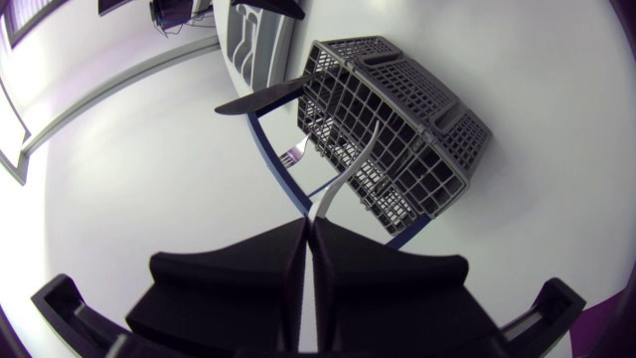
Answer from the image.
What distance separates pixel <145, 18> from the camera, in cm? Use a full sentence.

Along the camera's viewing axis, pixel <145, 18> is 126.8 cm out.

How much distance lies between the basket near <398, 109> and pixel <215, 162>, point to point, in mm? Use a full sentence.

distance from the basket near <398, 109> to pixel <215, 162> is roughly 756 mm

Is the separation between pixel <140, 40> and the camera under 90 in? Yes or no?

yes

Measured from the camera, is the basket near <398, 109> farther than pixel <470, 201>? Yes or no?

no

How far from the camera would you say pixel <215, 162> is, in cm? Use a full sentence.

Pixel <215, 162> has a depth from the camera of 80.0 cm.

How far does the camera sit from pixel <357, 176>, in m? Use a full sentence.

The distance between the lens and pixel <357, 176> is 0.281 m.

